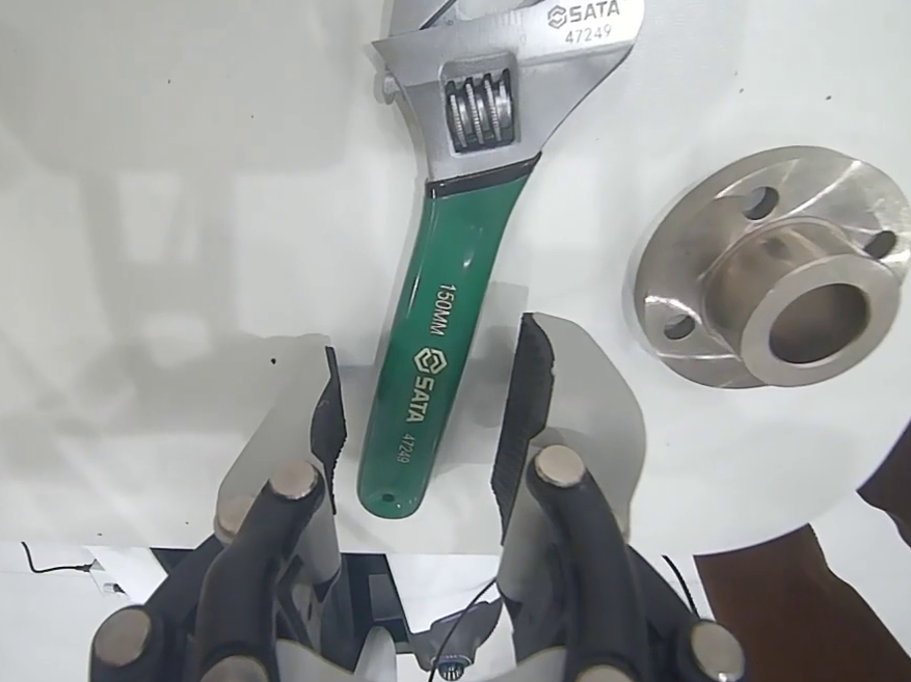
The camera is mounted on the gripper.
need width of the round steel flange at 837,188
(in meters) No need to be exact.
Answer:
0.06 meters
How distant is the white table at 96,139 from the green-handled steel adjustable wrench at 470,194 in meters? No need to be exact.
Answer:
0.08 meters
